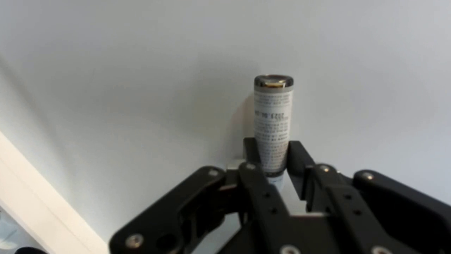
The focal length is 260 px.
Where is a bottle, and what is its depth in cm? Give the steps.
Position in the image: (273, 120)
Edges: (254, 125), (289, 127)
Size in the image = √((289 - 254)² + (127 - 125)²) = 35 px
Physical size ≈ 2.2 cm
Distance = focal length · physical size / size in the image = 260 · 2.2 / 35 = 16.3 cm
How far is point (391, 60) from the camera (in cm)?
16.2
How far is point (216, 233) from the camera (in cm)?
22.9
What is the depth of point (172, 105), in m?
0.189
